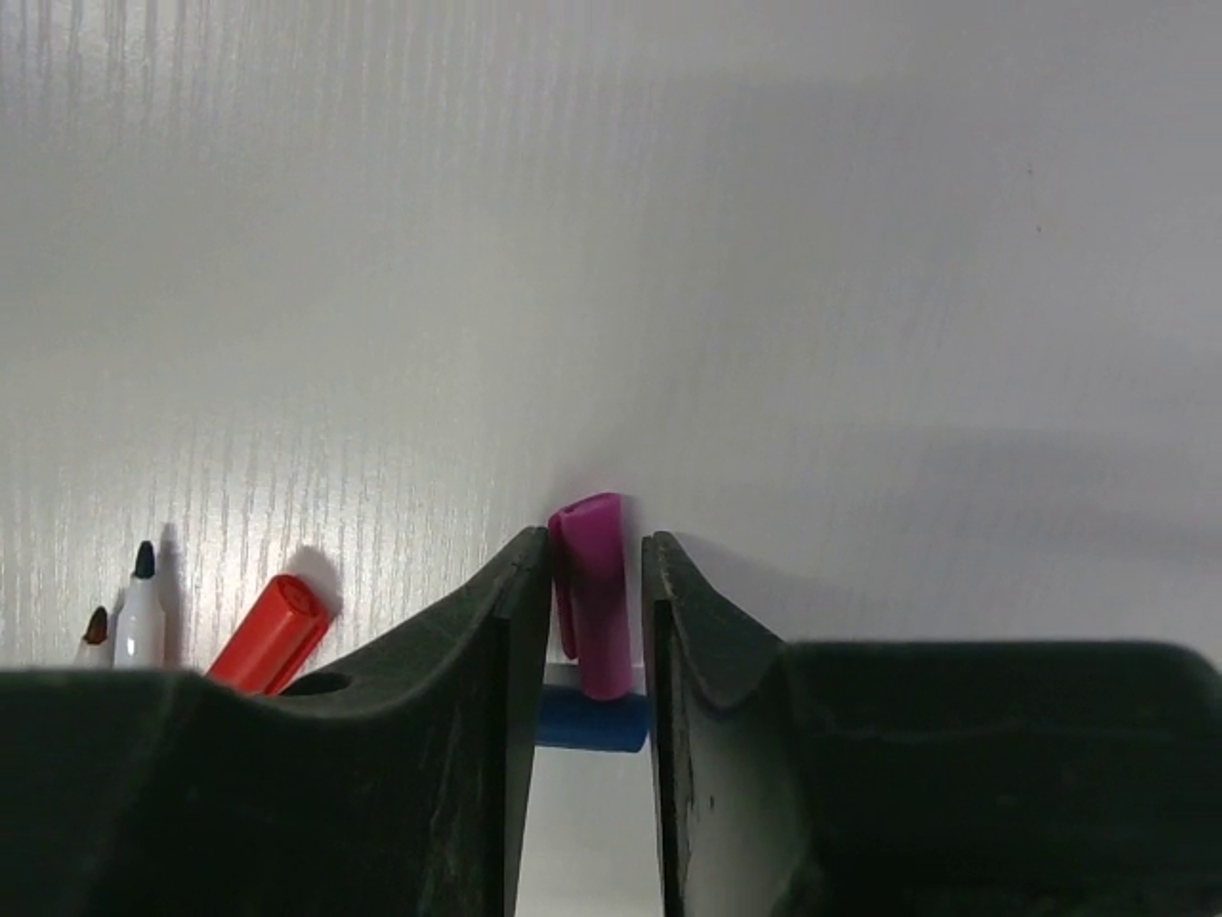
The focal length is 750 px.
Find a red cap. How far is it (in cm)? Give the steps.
Pixel: (287, 621)
Edge pixels: (243, 619), (303, 660)
Apparent span = sqrt((303 - 243)^2 + (660 - 619)^2) = 73 px
Actual span: about 1.4 cm
Distance from the camera = focal length * actual span / apparent span = 750 * 1.4 / 73 = 14.4 cm
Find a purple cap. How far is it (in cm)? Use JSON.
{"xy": [587, 530], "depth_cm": 14.5}
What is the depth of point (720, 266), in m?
0.141
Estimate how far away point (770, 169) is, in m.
0.137
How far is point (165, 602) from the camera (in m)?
0.147
